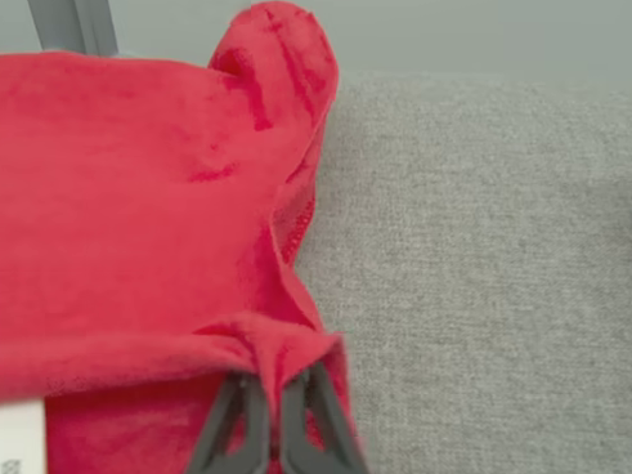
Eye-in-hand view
Which has the lower depth value, the spot at (492, 251) or the spot at (144, 290)?
spot at (144, 290)
Checking: how far is the spot at (630, 354) from my camera right now, in cm? Number only.
16.0
For this image, determine the depth of the spot at (407, 111). [cm] Number only.
25.4
